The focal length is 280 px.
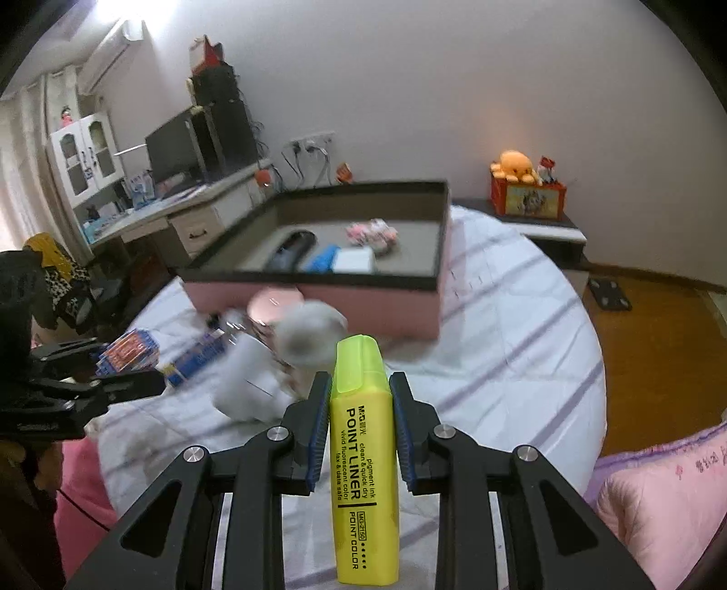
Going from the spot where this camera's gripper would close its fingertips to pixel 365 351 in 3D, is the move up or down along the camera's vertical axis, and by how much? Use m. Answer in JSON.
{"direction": "up", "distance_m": 0.019}

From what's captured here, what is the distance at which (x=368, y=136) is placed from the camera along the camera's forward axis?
1131mm

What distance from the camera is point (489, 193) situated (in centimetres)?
117.4

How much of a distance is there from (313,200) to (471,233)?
24.2 centimetres

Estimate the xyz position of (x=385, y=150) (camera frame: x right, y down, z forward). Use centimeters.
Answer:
(12.5, -75.3, 116.3)

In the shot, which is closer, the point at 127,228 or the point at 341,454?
the point at 341,454

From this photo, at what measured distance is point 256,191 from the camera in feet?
3.912

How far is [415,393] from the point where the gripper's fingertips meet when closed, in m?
0.064

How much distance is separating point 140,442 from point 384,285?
247mm

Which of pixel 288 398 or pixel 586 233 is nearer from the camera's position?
pixel 288 398

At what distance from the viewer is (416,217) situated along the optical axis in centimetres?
37.1

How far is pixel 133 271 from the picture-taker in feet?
5.659

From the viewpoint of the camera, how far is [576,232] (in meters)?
0.858

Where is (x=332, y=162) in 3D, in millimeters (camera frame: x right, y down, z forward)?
(-128, -740, 1255)

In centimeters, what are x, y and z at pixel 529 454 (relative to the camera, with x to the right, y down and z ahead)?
(4.9, 4.1, 6.2)

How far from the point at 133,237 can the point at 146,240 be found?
95.0 centimetres

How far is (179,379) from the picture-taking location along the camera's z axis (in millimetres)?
216

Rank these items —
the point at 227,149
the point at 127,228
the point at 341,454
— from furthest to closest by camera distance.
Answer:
the point at 127,228
the point at 227,149
the point at 341,454

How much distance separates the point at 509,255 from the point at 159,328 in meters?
0.427

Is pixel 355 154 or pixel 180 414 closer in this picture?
pixel 180 414

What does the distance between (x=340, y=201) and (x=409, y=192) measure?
0.348 ft

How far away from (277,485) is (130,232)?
5.561 ft

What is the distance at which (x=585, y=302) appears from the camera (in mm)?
1081

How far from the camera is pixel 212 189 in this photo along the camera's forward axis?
36.51 inches

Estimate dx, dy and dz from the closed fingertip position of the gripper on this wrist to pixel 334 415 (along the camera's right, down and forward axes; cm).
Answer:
(-1.0, 0.1, -3.4)

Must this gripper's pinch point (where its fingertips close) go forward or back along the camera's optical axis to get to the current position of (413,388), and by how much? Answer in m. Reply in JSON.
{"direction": "forward", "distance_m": 0.053}

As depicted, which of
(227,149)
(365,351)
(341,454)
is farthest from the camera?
(227,149)
